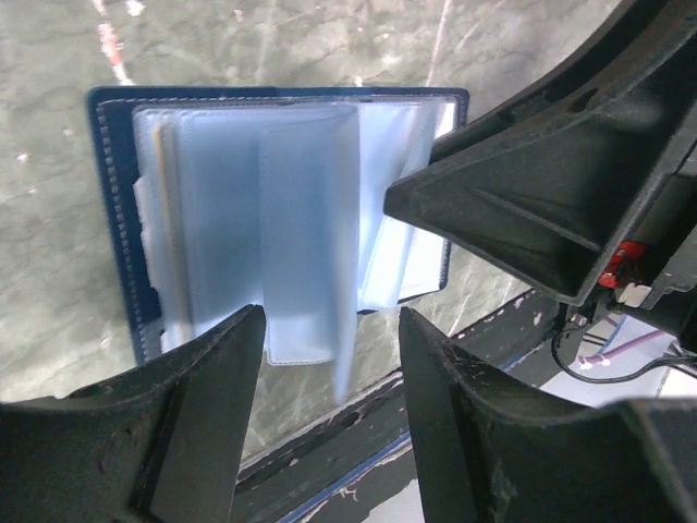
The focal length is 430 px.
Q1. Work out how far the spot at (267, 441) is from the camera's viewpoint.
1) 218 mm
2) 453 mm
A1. 1

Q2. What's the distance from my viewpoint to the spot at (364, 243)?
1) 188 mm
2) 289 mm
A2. 1

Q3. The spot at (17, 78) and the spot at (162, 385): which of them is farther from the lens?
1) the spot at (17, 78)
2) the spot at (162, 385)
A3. 1

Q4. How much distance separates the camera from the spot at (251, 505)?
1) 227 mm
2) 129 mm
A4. 1

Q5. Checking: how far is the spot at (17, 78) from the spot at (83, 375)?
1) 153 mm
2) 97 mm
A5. 2

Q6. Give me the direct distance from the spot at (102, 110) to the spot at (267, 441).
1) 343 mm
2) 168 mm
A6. 2

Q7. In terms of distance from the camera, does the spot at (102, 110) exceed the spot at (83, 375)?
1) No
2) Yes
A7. 1

